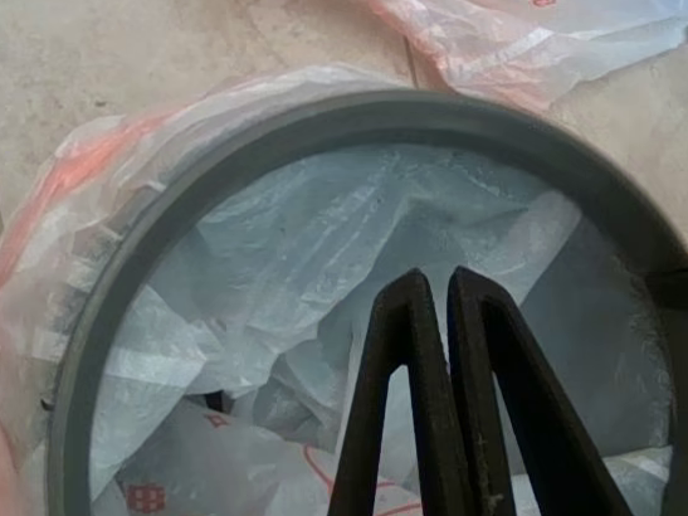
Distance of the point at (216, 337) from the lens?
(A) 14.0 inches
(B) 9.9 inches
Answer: B
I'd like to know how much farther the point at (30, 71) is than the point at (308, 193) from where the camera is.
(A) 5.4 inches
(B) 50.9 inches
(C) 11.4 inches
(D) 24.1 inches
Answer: C
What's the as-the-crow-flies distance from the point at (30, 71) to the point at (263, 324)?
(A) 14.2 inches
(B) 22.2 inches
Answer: A
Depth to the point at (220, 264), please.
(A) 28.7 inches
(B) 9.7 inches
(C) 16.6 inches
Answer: B
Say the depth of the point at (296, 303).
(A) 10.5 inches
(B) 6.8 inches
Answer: A
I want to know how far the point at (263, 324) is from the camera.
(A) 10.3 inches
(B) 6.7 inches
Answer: A
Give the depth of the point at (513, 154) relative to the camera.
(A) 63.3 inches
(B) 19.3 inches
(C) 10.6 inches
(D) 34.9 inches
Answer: C
